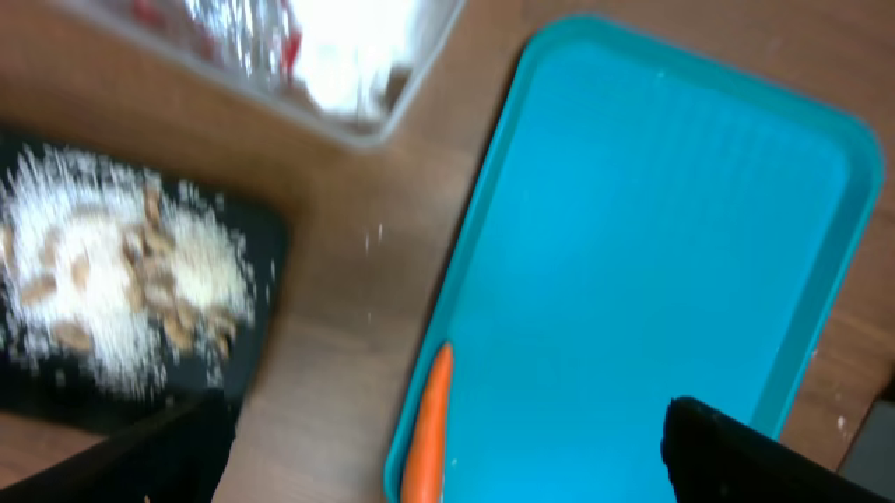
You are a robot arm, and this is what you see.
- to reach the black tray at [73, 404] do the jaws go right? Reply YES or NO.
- NO
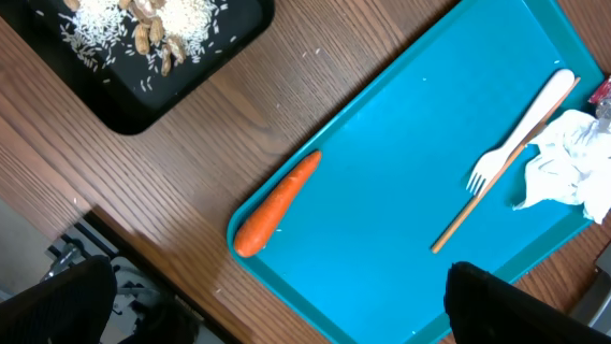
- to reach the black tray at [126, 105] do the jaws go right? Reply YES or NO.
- NO
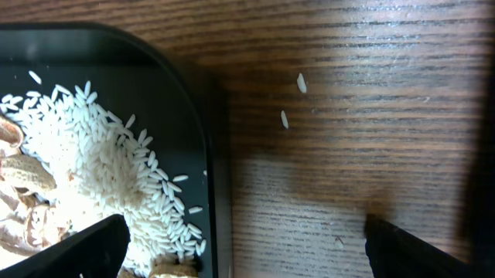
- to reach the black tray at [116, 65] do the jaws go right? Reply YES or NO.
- NO
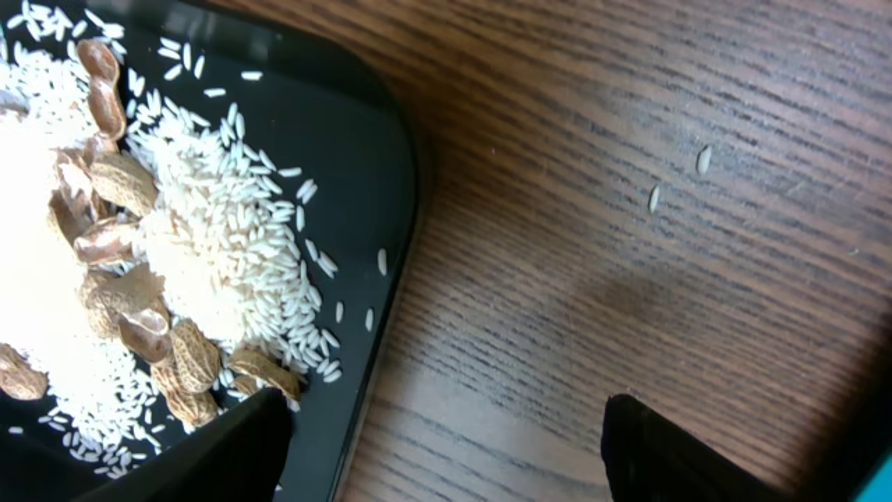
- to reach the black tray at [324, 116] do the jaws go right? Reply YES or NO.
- NO
